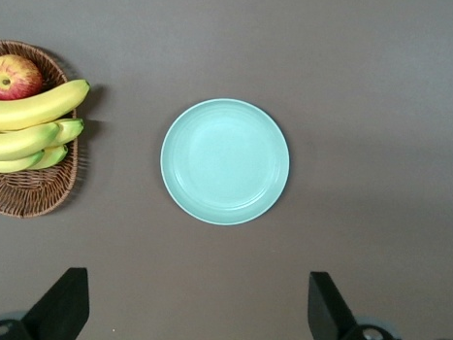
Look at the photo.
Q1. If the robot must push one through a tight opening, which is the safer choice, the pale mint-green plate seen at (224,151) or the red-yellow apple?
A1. the red-yellow apple

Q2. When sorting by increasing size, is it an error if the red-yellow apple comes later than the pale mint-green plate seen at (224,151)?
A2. yes

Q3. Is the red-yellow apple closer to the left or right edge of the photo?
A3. left

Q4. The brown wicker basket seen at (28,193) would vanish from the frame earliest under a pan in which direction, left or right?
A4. right

